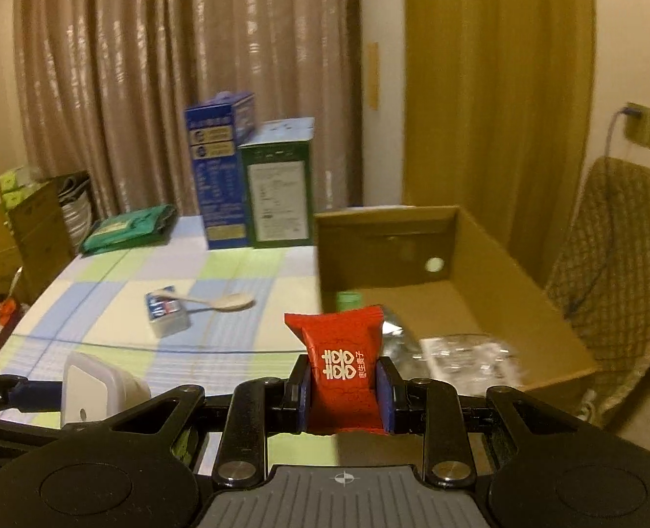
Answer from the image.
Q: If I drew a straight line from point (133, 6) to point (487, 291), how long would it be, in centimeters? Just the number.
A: 175.9
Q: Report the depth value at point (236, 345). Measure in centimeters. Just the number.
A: 47.0
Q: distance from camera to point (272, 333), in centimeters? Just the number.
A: 48.8
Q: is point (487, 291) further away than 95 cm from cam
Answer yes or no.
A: no
